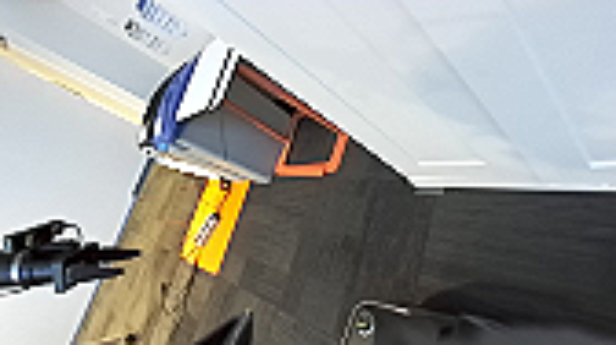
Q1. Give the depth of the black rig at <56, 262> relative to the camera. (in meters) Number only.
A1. 0.502

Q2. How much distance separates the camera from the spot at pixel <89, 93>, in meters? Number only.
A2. 1.974

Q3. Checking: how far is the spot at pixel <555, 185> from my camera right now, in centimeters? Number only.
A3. 84.1

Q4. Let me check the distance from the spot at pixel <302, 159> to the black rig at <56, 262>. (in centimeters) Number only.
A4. 130.2

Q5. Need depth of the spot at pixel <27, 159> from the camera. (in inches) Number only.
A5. 73.9

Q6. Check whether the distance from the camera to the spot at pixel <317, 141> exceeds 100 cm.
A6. yep

